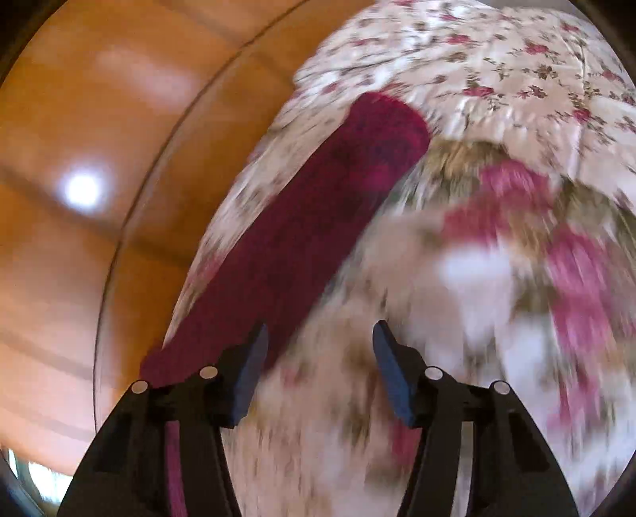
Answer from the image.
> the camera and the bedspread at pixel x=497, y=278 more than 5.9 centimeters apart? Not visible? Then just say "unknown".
yes
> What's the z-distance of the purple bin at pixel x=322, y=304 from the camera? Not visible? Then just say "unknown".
unknown
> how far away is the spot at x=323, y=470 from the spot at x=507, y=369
approximately 11 centimeters
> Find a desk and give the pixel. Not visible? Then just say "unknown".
unknown
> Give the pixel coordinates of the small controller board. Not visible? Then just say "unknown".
unknown
